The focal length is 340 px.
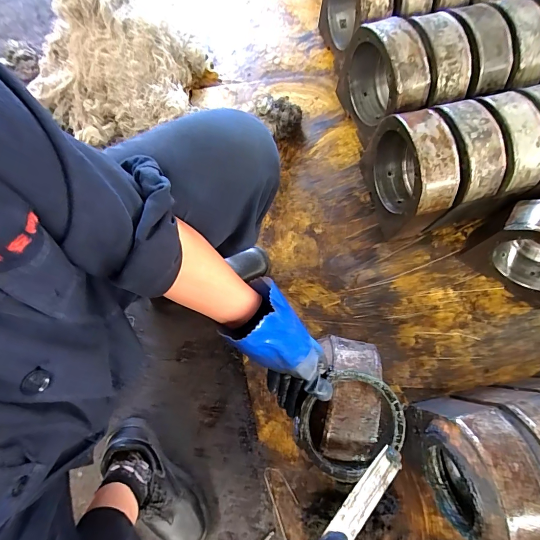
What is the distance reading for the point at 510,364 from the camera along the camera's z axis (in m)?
0.754

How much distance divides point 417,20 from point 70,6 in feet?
2.408

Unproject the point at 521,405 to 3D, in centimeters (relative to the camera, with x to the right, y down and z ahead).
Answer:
(43.3, 23.3, 56.3)

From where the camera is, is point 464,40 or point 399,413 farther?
point 464,40

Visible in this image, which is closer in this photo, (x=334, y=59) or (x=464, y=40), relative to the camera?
(x=464, y=40)

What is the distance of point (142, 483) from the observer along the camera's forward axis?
1.901 ft

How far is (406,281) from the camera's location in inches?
31.89

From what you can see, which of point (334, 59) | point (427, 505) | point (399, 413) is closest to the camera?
point (399, 413)

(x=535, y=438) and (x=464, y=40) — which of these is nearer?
(x=535, y=438)

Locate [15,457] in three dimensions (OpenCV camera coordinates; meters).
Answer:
(-0.194, 0.145, 0.262)

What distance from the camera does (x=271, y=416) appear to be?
0.722 metres

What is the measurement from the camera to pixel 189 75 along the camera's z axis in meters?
0.916

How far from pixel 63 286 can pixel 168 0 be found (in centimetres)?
145.5

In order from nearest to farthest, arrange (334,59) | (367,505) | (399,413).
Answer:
(367,505), (399,413), (334,59)

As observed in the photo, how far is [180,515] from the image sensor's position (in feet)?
2.141

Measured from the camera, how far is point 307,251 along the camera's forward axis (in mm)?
828

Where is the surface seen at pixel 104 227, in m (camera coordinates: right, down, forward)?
(-0.140, -0.035, 0.294)

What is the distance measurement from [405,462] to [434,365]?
216 millimetres

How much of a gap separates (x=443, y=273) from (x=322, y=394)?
1.666ft

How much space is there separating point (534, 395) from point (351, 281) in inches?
15.99

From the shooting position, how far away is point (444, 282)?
811 mm

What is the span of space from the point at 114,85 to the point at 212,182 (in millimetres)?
596

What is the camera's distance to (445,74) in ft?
2.339
